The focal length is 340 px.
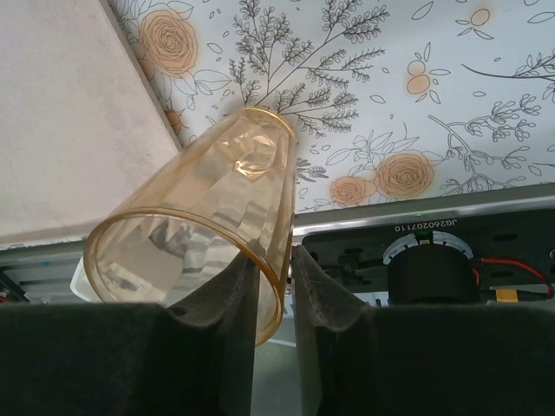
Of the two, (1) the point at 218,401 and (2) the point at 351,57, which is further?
(2) the point at 351,57

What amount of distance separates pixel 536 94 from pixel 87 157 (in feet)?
1.056

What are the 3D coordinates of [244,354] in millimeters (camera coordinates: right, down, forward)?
(-8, 33, 77)

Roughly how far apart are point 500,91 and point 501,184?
6.7cm

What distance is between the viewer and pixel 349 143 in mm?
235

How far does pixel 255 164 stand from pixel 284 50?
0.259 ft

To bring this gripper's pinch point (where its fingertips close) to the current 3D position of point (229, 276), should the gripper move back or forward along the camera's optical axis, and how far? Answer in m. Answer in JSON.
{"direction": "back", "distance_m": 0.046}

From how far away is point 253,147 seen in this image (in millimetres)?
194

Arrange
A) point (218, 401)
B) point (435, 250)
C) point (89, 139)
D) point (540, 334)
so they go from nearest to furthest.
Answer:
point (540, 334) → point (218, 401) → point (435, 250) → point (89, 139)

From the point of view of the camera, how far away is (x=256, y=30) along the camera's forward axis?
201 millimetres

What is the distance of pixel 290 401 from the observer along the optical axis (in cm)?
50.9

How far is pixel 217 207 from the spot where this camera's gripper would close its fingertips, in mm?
35

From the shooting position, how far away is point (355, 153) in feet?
0.784

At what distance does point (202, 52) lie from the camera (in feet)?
0.704

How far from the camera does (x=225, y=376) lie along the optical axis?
0.197ft

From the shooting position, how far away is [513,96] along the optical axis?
197 mm

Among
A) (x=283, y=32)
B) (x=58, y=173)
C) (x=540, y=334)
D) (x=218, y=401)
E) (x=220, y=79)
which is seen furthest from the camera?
(x=58, y=173)

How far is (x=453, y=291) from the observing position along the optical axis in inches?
8.58

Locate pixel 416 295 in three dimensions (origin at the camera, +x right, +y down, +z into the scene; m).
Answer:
(0.092, 0.060, 0.227)

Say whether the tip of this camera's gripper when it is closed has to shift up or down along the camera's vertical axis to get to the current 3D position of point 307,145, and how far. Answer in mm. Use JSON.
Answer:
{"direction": "up", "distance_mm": 63}

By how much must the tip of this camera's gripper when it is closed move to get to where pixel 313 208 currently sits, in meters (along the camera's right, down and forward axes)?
(0.029, -0.018, 0.128)

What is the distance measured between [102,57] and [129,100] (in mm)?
31

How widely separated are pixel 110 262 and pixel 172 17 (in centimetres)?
15.0

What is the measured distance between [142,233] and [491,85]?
209 millimetres

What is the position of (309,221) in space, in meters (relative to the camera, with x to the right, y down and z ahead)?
(0.025, 0.012, 0.286)

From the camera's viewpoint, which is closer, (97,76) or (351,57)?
(351,57)

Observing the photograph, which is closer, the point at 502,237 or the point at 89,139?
the point at 502,237
